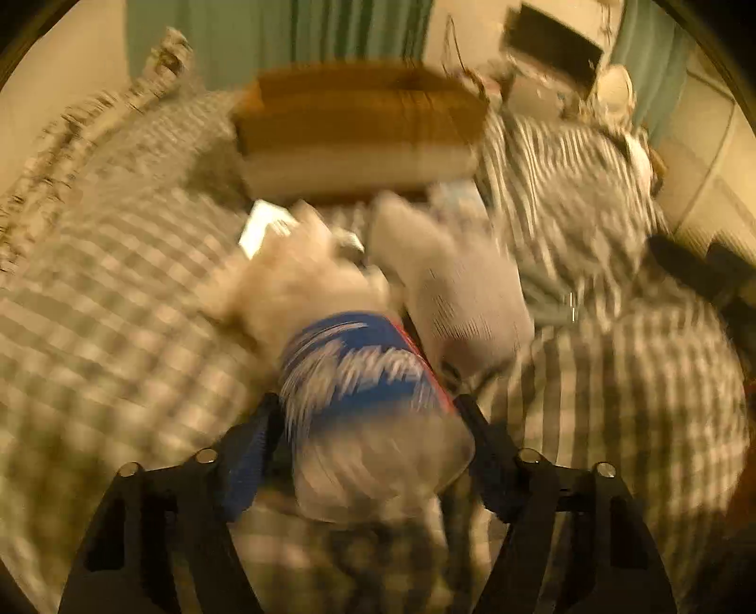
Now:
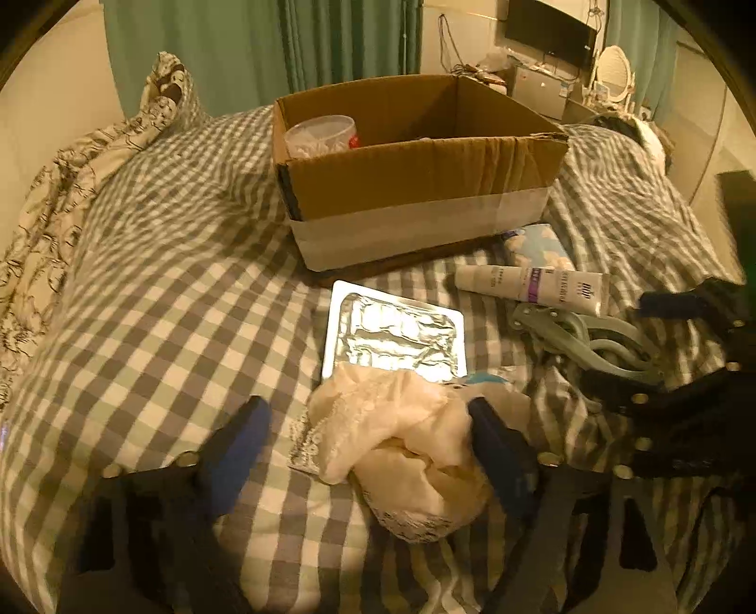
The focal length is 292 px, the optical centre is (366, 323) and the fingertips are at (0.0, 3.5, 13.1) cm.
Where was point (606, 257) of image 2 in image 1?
[534, 219]
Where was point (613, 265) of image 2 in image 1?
[539, 225]
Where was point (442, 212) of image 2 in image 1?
[363, 155]
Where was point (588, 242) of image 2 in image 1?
[517, 205]
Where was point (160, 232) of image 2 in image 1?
[142, 175]
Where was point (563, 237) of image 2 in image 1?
[487, 195]
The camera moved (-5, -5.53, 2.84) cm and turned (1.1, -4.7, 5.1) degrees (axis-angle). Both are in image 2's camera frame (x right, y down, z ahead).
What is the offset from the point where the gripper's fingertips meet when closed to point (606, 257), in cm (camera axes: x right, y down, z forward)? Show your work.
Same point in image 1: (534, 219)
Lens distortion: too large to triangulate
Estimated depth: about 20.7 cm
Right of the camera: about 23.4 cm
Down from the camera: about -6.4 cm
From the fingertips = (right, down, depth) - fingertips = (23.4, -6.4, 20.7) - (0.0, 3.5, 13.1) = (23.4, -9.9, 7.6) cm
Is that point where the fingertips would close? no
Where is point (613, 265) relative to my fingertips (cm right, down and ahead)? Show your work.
Same point in image 1: (539, 225)
Lens distortion: too large to triangulate
Estimated depth: about 19.9 cm
Right of the camera: about 23.5 cm
Down from the camera: about -5.5 cm
From the fingertips = (right, down, depth) - fingertips = (23.5, -5.5, 19.9) - (0.0, 3.5, 13.1) = (23.5, -9.0, 6.8) cm
Is that point where the fingertips would close? no
